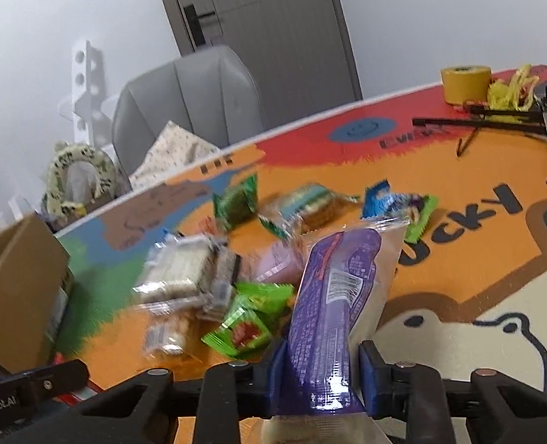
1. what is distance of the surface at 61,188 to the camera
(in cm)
The depth is 162.5 centimetres.
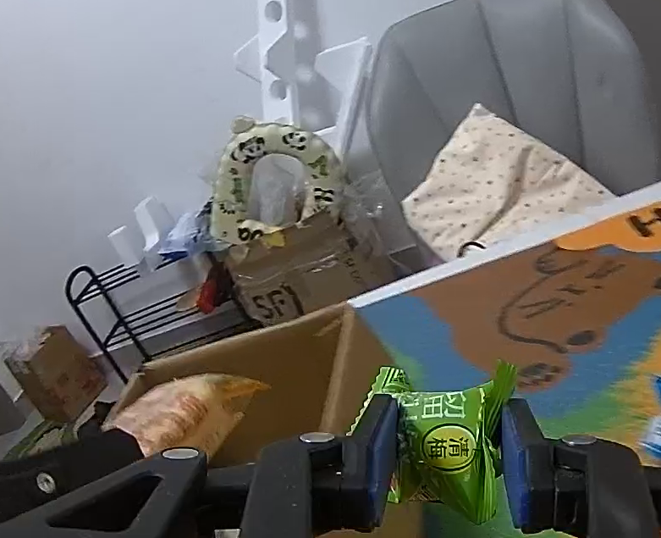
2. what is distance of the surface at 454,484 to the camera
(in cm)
The depth is 12.1 centimetres.
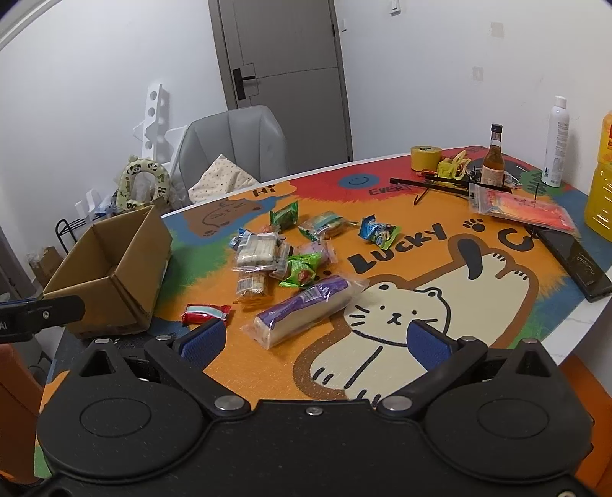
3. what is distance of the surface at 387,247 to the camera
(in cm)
The depth is 41.3 centimetres.
